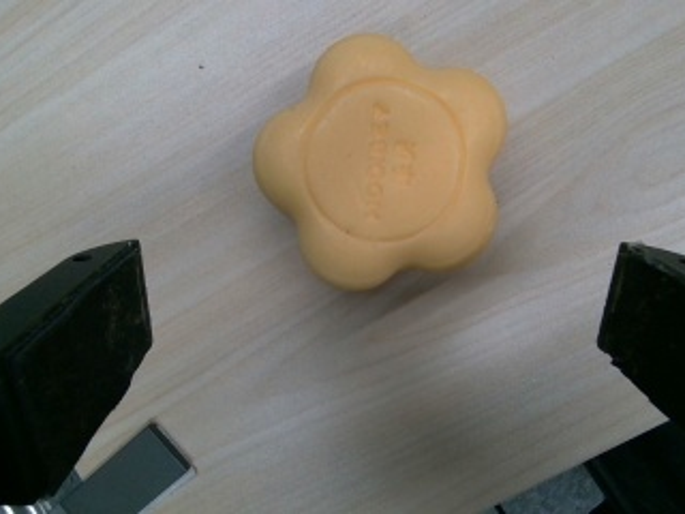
Tell me the distance between the camera and the point at (384,296). I need it in metres. Round it. Answer in a sentence. By my estimate, the point at (384,296) is 0.15 m from the camera.
what is distance between the point at (50,292) and the flower-shaped orange soap at (382,159)
I need it in metres. Round it. Answer in a sentence. Going straight from the point at (50,292) to the flower-shaped orange soap at (382,159) covers 0.07 m.
How far off is the point at (561,303) from whoever took this picture, in metres? Round it. Answer in a sentence. From the viewpoint of this photo, the point at (561,303) is 0.15 m away.
distance camera the flower-shaped orange soap at (382,159)
I need it in metres. Round it. Answer in a sentence. The range from the camera to the flower-shaped orange soap at (382,159) is 0.11 m.
How far away does the point at (482,455) sit from the point where this was shot, in metres? Round it. Answer in a sentence. The scene depth at the point at (482,455) is 0.15 m.
Please compare the point at (341,455) and the point at (647,326) and say which is nearer to the camera. Answer in a sentence. Comparing how far the point at (341,455) and the point at (647,326) are from the camera, the nearer is the point at (647,326).
